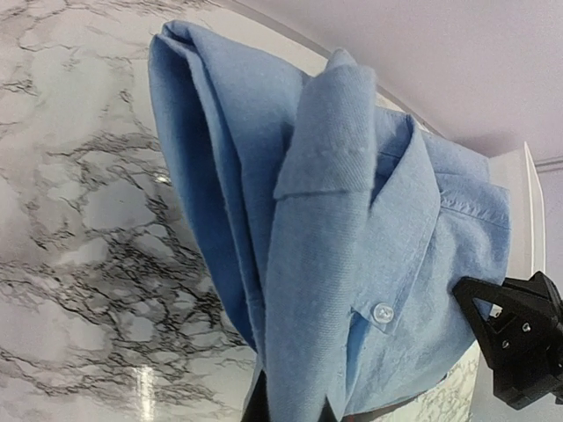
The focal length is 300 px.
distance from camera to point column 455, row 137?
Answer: Roughly 57.9 centimetres from the viewpoint.
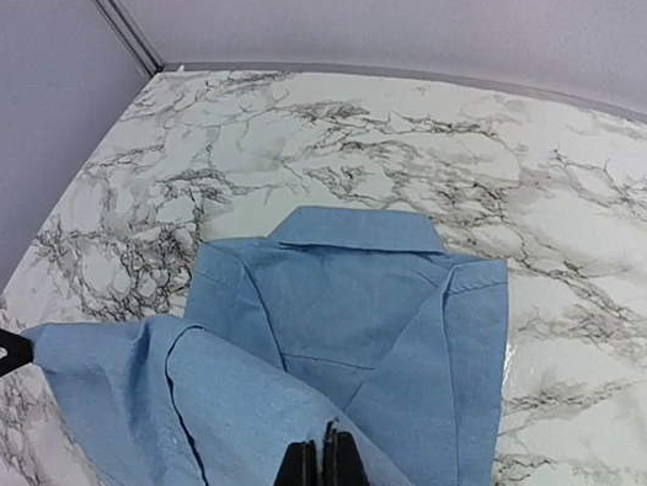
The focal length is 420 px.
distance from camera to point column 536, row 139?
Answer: Roughly 37.5 centimetres from the viewpoint.
